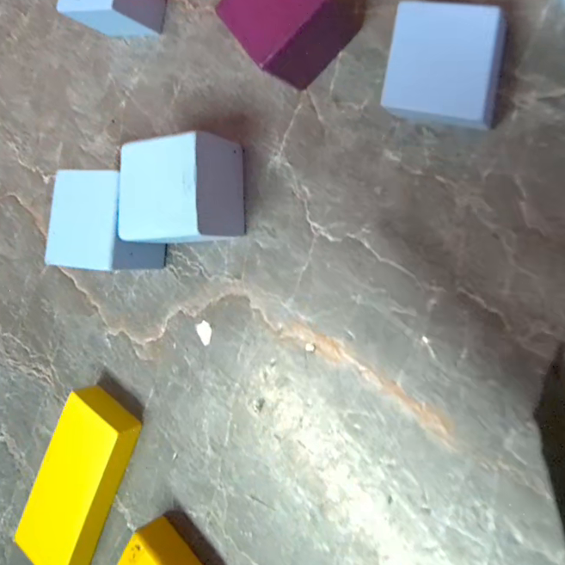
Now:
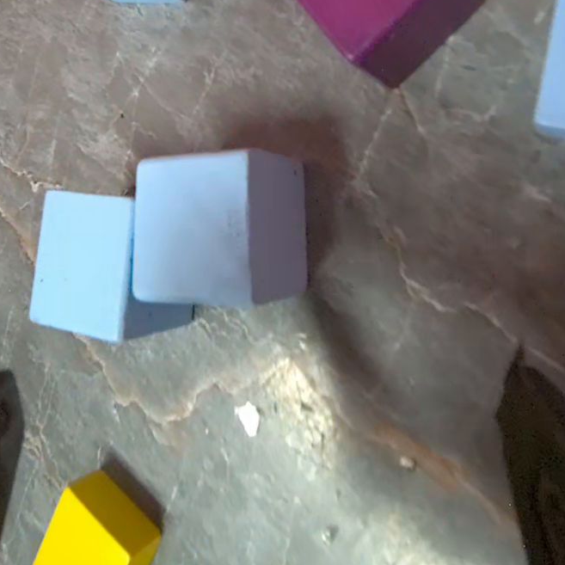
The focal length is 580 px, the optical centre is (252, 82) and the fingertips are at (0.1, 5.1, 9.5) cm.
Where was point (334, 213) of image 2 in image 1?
[262, 180]
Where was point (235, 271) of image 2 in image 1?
[187, 212]
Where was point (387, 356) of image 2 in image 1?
[297, 276]
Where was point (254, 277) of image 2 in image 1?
[201, 215]
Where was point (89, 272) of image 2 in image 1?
[87, 225]
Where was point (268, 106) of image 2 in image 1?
[218, 107]
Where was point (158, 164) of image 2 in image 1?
[135, 145]
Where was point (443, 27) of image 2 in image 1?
[334, 45]
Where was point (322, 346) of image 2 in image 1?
[254, 274]
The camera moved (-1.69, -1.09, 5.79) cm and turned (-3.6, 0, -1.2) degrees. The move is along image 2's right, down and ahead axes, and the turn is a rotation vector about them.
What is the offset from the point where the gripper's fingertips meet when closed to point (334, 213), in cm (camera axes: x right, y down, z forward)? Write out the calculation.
In image 1: (262, 180)
Lens distortion: small
Without the rotation = (262, 180) rotated by (3.6, 0, 1.2) degrees = (260, 143)
Parallax in x = 260 - 334 = -74 px
Pixels from centre = 260 - 252 = 8 px
Depth = (focal length × move right - pixels from centre × move ahead) / parallax = (580 × (-1.69) - 8 × 5.79) / (-74) = (-980.2 - 46.32) / (-74) = -1026.52 / (-74) = 13.9 cm
Right of the camera ≈ 1.9 cm
Down from the camera ≈ 2.9 cm
Offset = (right, down, depth) - fingertips = (1.9, 2.9, 13.9) - (0.1, 5.1, 9.5) = (1.8, -2.2, 4.4) cm
Is that point where the fingertips would close? no
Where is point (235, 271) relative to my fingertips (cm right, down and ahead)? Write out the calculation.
In image 1: (187, 212)
Lens distortion: small
Without the rotation = (187, 212) rotated by (3.6, 0, 1.2) degrees = (185, 173)
Parallax in y = 173 - 271 = -98 px
Pixels from centre = 173 - 82 = 91 px
Depth = (focal length × move down - pixels from centre × move ahead) / parallax = (580 × (-1.09) - 91 × 5.79) / (-98) = (-632.2 - 526.89) / (-98) = -1159.09 / (-98) = 11.8 cm
Right of the camera ≈ -0.4 cm
Down from the camera ≈ 3.6 cm
Offset = (right, down, depth) - fingertips = (-0.4, 3.6, 11.8) - (0.1, 5.1, 9.5) = (-0.5, -1.5, 2.3) cm
Is that point where the fingertips would close? no
